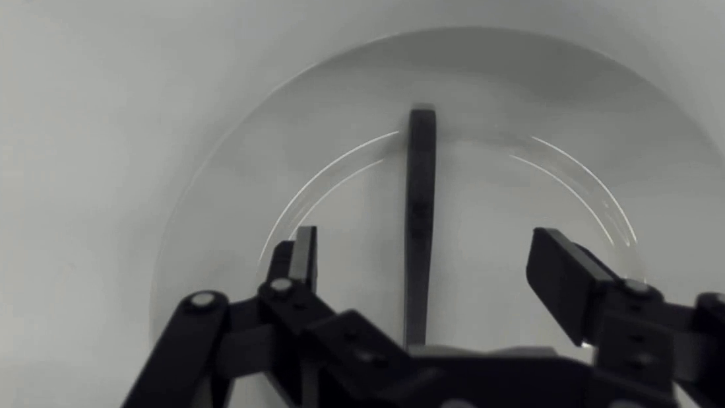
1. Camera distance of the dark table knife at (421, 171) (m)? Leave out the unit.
0.186
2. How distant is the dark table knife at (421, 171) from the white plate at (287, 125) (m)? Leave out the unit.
0.057
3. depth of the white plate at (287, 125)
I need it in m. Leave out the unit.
0.179
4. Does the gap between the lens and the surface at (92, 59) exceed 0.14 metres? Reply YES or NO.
YES
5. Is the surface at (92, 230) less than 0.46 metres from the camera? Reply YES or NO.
YES
